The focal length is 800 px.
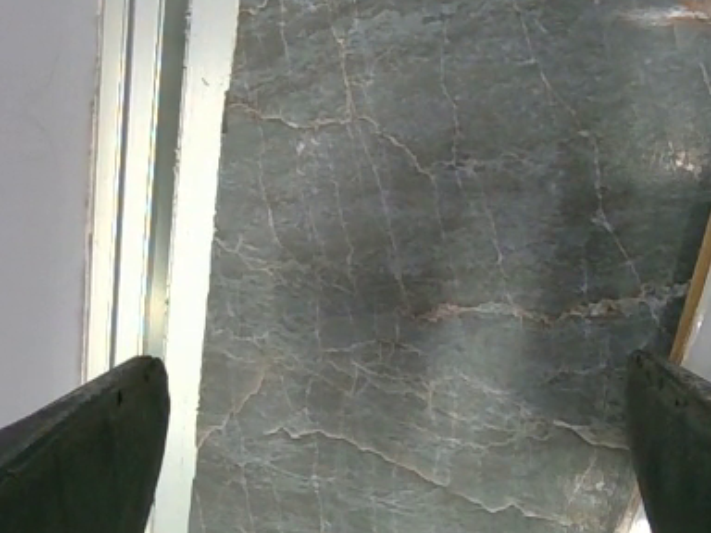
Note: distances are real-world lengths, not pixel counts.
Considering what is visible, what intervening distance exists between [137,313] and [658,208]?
0.150 meters

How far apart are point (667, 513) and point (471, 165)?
7.3cm

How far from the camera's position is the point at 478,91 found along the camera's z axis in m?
0.153

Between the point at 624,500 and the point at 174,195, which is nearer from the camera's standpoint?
the point at 624,500

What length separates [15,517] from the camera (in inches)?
3.62

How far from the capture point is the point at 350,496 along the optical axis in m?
0.184

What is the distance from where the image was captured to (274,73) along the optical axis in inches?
6.83

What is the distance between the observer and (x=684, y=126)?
13.7 centimetres

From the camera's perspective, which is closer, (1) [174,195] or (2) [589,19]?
(2) [589,19]

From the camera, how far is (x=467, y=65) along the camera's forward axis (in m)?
0.153

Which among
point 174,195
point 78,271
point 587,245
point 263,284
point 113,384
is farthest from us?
point 78,271

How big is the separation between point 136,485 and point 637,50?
11.2cm

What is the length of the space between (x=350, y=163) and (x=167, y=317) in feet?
0.246

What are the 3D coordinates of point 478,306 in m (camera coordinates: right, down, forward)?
(0.025, 0.008, 0.161)

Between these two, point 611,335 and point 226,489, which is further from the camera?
point 226,489

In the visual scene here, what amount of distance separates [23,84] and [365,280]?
5.24 inches

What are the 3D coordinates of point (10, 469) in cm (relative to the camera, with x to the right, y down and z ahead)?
(-3.9, 2.3, 9.3)

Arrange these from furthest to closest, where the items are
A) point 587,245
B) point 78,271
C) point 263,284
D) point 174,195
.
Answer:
1. point 78,271
2. point 174,195
3. point 263,284
4. point 587,245

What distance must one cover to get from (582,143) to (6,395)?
8.08 inches

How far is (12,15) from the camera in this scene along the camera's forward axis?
23.1 cm

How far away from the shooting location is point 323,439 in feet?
0.607

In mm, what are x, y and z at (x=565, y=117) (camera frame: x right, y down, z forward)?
(39, -28, 146)

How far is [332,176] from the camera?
0.171 metres
